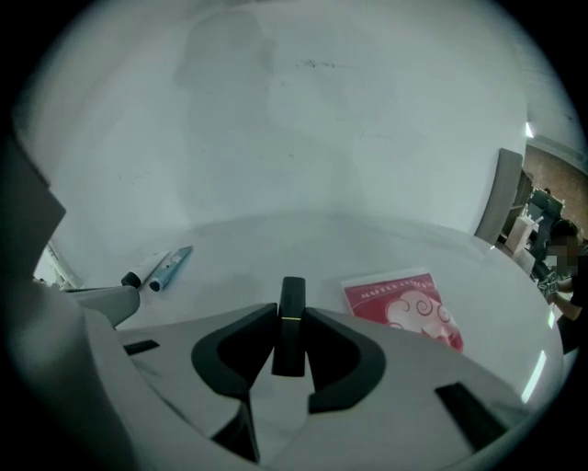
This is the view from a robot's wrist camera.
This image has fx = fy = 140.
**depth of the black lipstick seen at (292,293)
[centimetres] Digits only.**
11.0

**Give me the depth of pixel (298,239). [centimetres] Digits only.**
23.3

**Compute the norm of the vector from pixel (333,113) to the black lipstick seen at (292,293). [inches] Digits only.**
12.4

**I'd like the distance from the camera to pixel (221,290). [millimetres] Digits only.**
162

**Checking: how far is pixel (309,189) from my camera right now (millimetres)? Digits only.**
291

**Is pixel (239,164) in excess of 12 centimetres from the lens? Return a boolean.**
True

